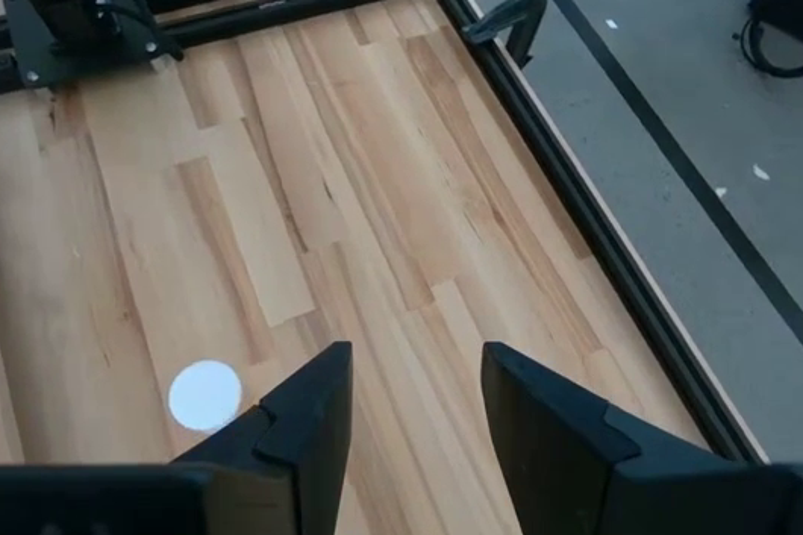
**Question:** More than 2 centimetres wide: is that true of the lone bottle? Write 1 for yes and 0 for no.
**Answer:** 1

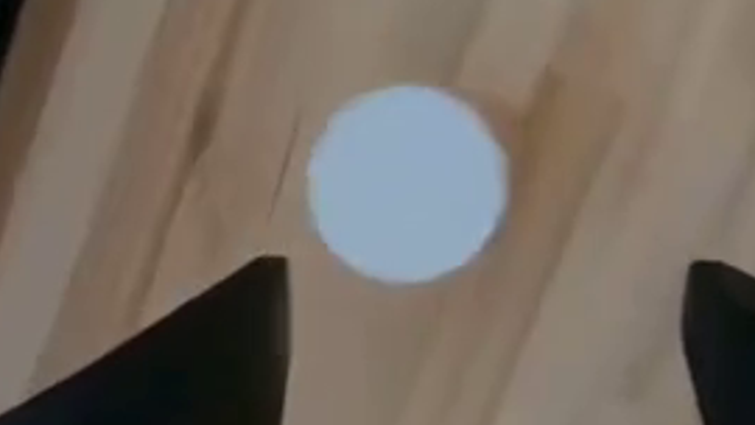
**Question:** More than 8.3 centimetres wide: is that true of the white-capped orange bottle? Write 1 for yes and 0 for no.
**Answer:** 0

